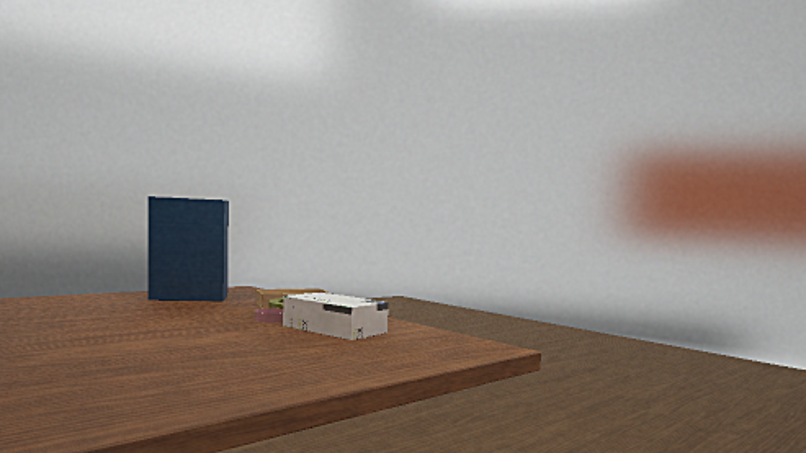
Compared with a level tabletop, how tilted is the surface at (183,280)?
roughly 90 deg
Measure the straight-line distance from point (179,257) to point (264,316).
roughly 31.5 centimeters
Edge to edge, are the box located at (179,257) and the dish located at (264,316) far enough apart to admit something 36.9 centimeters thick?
no
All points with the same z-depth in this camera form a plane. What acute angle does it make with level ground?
roughly 89 deg
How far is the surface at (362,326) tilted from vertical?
roughly 0 deg
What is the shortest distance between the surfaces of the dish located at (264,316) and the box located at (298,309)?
roughly 3.1 centimeters
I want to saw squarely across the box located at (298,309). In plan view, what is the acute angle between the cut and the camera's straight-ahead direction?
roughly 37 deg
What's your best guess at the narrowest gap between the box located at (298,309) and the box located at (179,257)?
roughly 29.0 centimeters
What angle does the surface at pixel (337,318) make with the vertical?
roughly 0 deg
